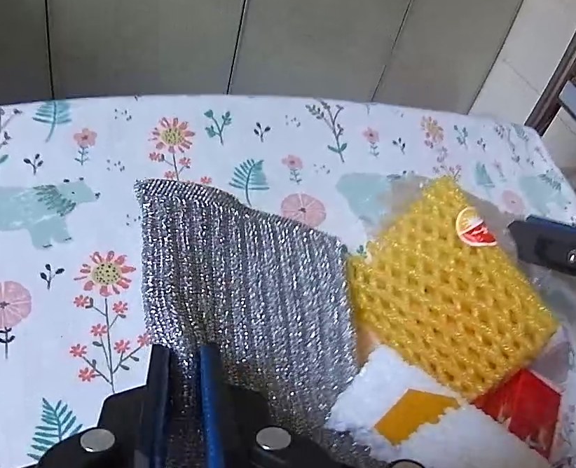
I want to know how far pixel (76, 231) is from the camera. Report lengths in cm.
Somewhere near 15.9 centimeters.

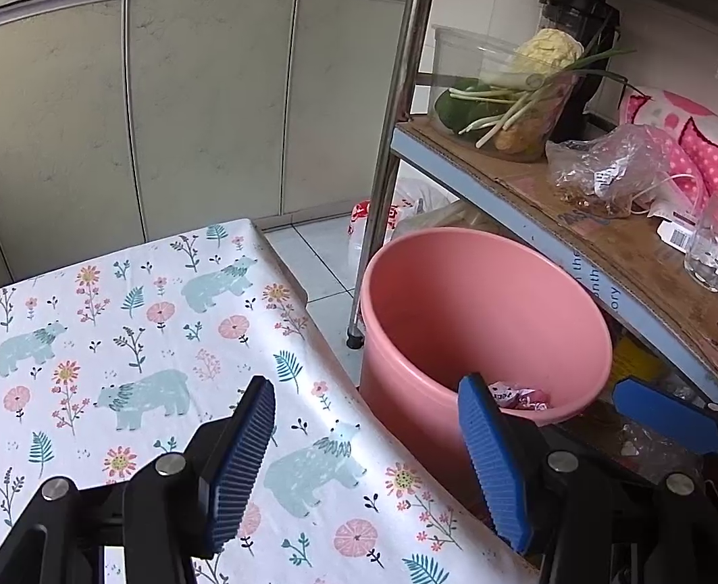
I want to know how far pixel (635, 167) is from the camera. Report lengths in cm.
Somewhere near 36.2 centimeters.

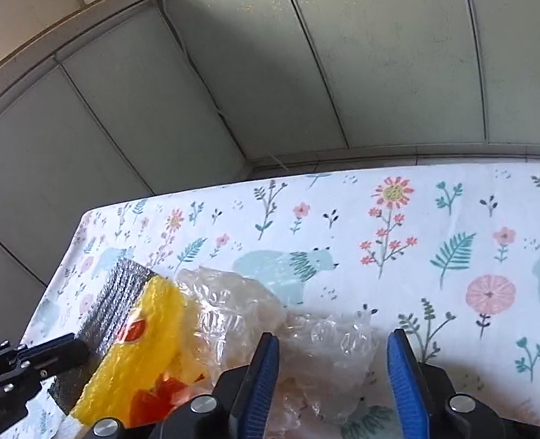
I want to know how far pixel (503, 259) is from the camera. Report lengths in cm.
Somewhere near 12.7 centimeters.

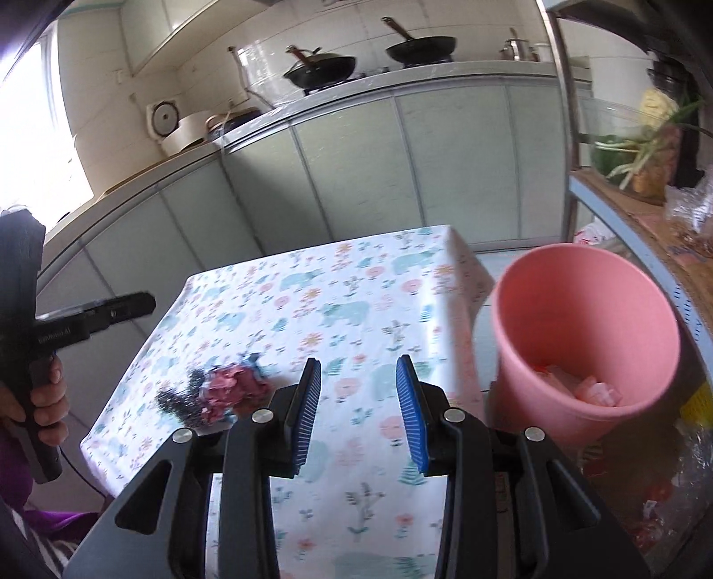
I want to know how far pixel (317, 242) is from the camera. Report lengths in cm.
Somewhere near 119.7 centimeters.

